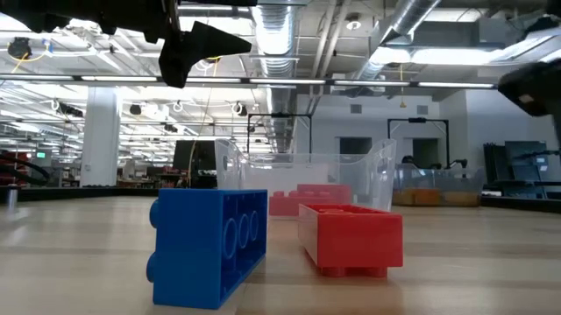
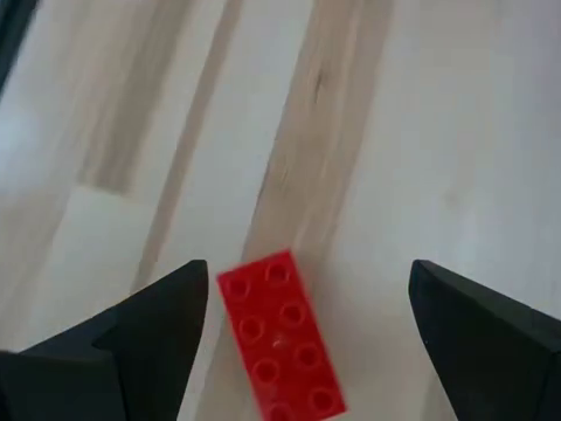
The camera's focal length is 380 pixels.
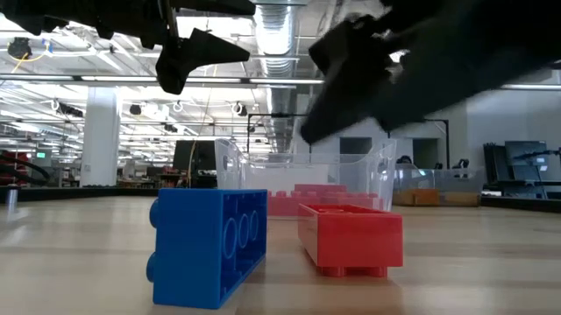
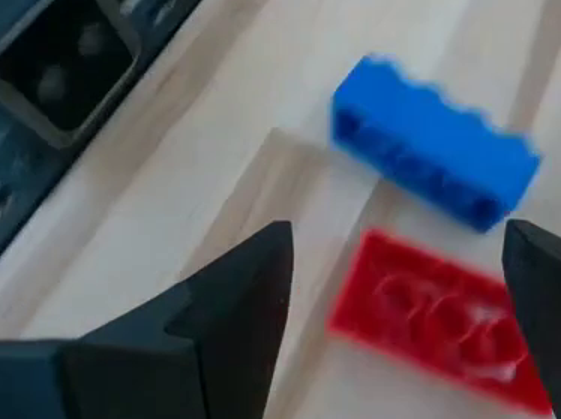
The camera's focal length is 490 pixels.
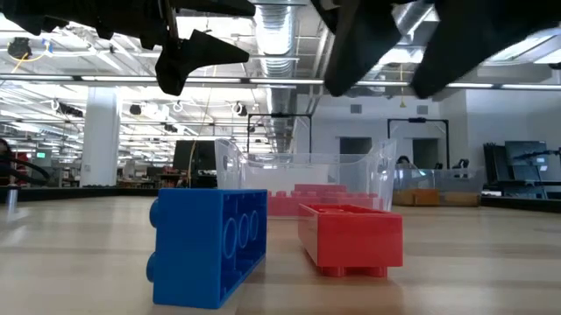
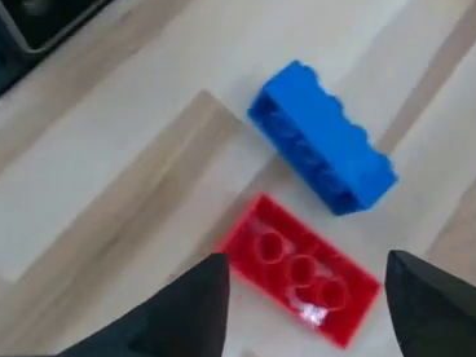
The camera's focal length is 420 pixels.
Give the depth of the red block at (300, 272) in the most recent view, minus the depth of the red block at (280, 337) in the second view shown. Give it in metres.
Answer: 0.026 meters
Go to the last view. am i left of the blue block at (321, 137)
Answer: Yep
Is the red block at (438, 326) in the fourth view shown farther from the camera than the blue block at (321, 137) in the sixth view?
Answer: Nope
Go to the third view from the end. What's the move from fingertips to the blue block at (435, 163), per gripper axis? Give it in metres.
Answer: 0.014 meters to the right, then 0.003 meters up, then 0.040 meters forward
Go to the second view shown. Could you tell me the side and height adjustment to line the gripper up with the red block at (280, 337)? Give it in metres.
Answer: 0.009 meters to the left, then 0.037 meters down
